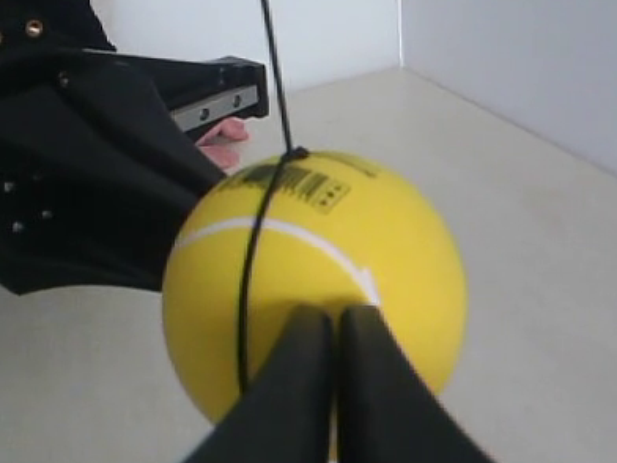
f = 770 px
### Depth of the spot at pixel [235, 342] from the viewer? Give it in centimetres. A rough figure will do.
The spot at pixel [235, 342] sits about 12cm away.

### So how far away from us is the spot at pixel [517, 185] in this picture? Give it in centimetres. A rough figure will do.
It's about 66cm away.

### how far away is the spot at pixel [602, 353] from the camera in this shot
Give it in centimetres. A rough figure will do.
Somewhere near 46cm.

